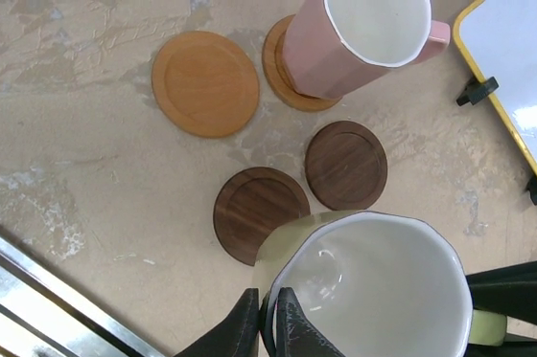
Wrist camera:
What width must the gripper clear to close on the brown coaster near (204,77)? I'd estimate 8.9 centimetres.
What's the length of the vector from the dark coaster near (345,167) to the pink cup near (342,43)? Roughly 14.1 centimetres in a straight line.
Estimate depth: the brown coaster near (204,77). It's 31.5 centimetres away.
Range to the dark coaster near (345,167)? 36.4 centimetres, roughly.
